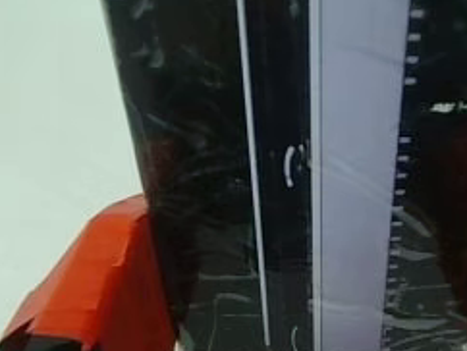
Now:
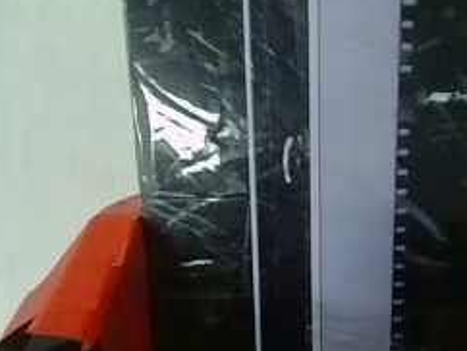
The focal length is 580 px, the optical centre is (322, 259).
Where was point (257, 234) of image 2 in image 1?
moved
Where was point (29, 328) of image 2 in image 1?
on the gripper
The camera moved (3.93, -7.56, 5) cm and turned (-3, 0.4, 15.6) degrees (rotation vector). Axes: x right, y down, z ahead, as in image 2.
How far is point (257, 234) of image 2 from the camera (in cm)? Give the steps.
In image 1: it moved, so can't triangulate
Depth ~ 10.1 cm
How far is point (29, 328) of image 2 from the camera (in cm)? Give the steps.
In image 1: it moves with the camera, so can't triangulate
Depth ~ 8.1 cm
